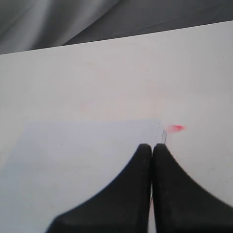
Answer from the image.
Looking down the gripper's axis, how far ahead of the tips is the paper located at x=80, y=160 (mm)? 274 millimeters
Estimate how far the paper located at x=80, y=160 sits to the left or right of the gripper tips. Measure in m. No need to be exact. 0.12 meters to the left
